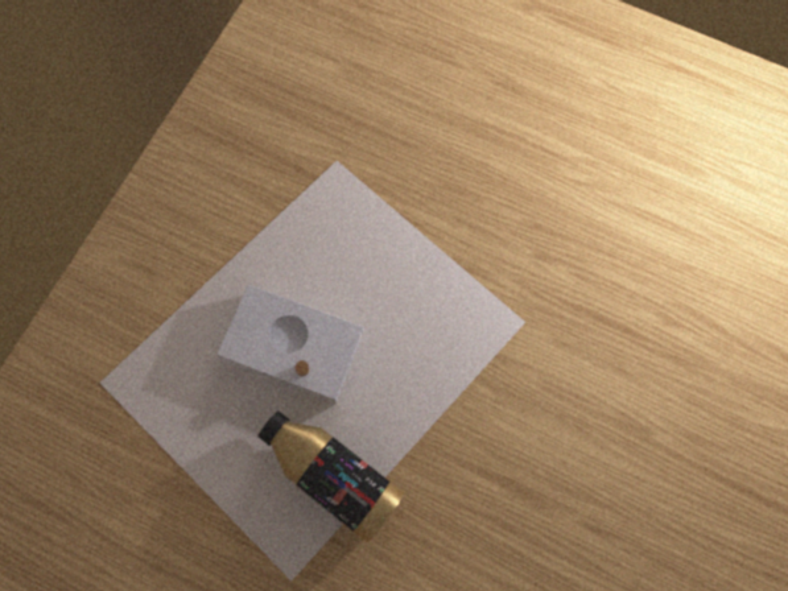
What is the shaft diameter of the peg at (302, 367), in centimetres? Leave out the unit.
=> 1.3
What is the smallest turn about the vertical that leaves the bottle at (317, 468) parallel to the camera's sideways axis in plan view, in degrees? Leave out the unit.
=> 36
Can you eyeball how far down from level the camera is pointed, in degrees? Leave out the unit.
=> 71
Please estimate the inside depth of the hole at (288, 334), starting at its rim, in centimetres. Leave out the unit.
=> 0.8
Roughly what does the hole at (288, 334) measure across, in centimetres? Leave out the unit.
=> 3.7
